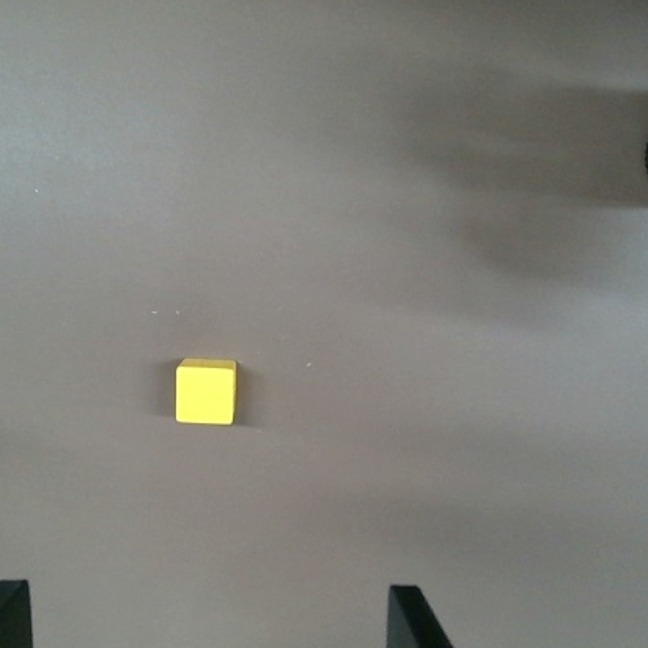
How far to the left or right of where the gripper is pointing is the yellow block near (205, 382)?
0.029 m to the left.

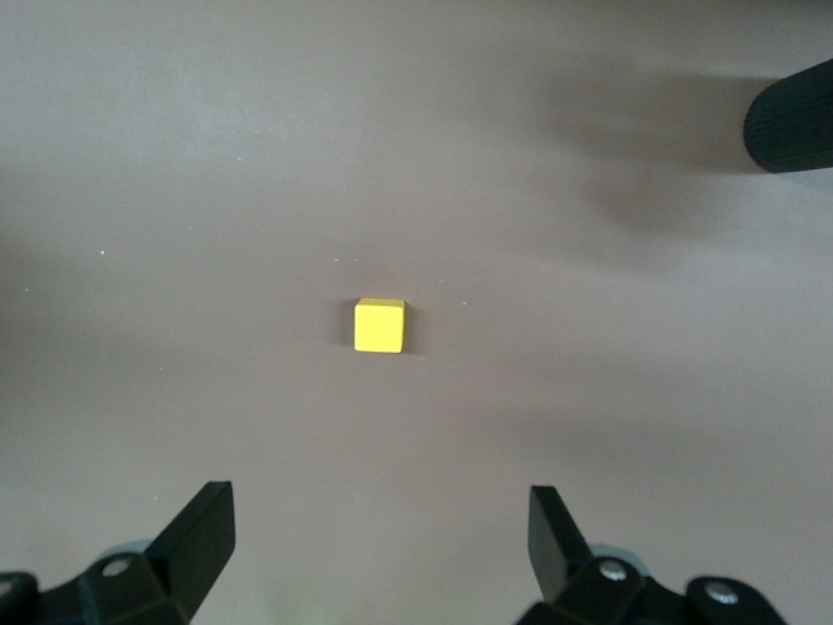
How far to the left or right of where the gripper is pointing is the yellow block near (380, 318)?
0.026 m to the left.

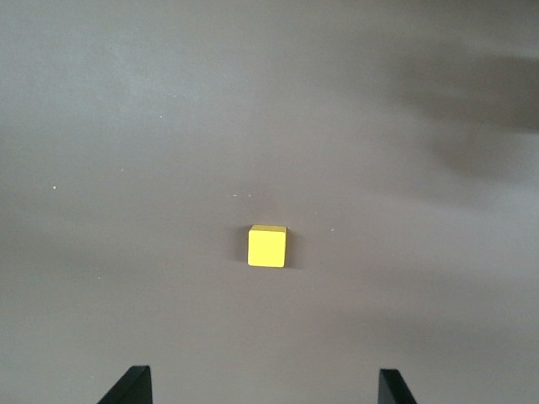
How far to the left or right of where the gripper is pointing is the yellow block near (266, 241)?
0.023 m to the left.

